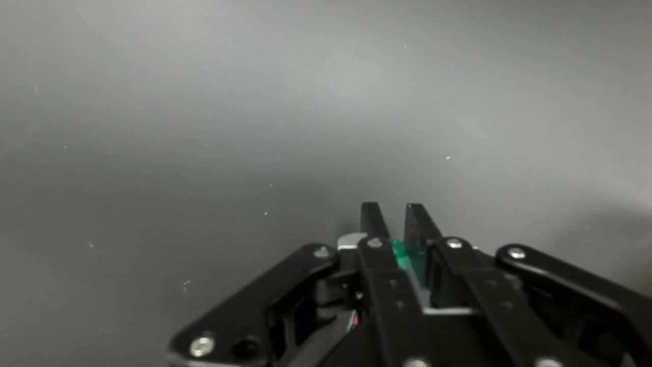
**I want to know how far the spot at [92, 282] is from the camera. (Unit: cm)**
21.6 centimetres

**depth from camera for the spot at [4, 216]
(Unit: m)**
0.214 metres

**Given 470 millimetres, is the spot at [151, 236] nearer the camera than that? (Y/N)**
Y

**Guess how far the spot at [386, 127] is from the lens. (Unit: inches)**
8.6 inches

